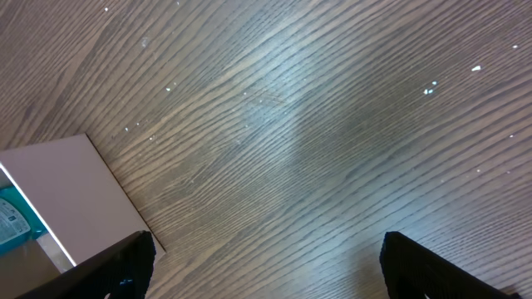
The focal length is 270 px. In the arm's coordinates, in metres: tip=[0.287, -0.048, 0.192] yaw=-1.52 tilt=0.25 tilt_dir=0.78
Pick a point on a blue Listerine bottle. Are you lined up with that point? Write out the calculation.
Blue Listerine bottle: pixel (22, 227)
Going straight down, the gripper lands at: (296, 137)
Error right in the picture ≈ -0.328 m
Error up in the picture ≈ -0.119 m
Picture right, in the arm's axes = (cos(yaw), sin(yaw)) = (cos(-1.52), sin(-1.52)) = (0.051, -0.999)
Picture up, in the arm's axes = (-sin(yaw), cos(yaw)) = (0.999, 0.051)
Move = error right × picture right + error up × picture up = -0.328 × (0.051, -0.999) + (-0.119) × (0.999, 0.051) = (-0.136, 0.322) m
Goal = tip + move = (0.287, -0.048) + (-0.136, 0.322) = (0.151, 0.274) m
Length of the move = √((-0.136)² + 0.322²) = 0.350 m
Lined up (within 0.02 m)? 0.350 ≥ 0.02, so no
